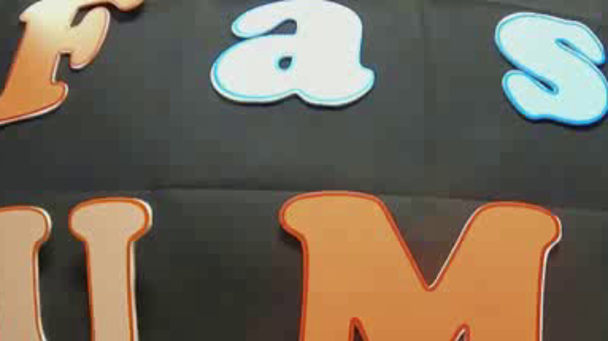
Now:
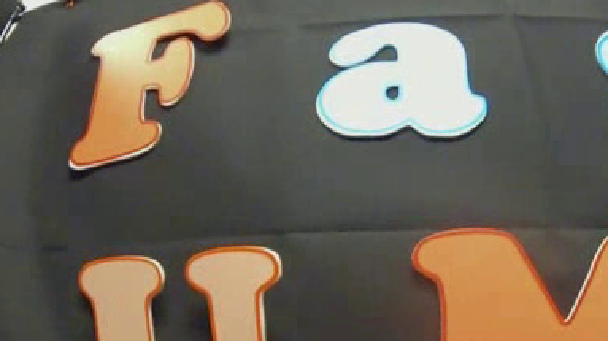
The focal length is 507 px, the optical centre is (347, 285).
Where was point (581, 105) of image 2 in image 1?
[472, 83]
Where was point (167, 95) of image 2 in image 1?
[78, 59]
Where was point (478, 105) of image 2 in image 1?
[366, 77]
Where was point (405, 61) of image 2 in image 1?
[303, 34]
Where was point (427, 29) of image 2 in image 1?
[330, 5]
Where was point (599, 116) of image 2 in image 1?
[488, 94]
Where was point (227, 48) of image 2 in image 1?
[141, 17]
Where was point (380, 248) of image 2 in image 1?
[254, 207]
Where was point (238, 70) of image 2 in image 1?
[149, 38]
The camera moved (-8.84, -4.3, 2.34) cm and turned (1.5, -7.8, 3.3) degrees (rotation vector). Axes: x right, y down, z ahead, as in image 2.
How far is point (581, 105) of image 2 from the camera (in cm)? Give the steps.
Same point in image 1: (472, 83)
Lens distortion: too large to triangulate
Estimated depth ~ 68.6 cm
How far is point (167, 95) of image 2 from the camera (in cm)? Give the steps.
Same point in image 1: (78, 59)
Lens distortion: too large to triangulate
Estimated depth ~ 80.9 cm
